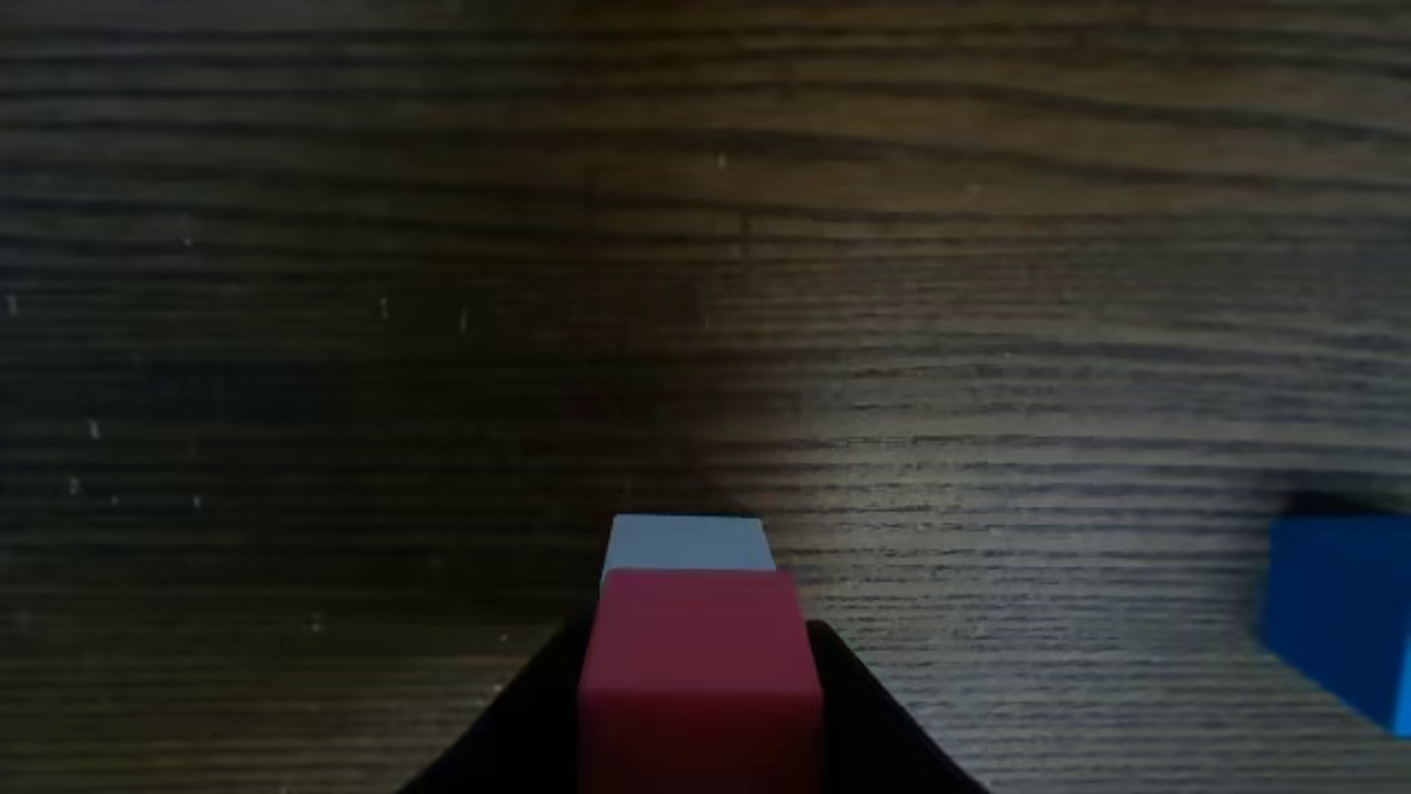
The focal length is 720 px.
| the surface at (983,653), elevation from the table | 0 millimeters. |
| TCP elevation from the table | 32 millimeters. |
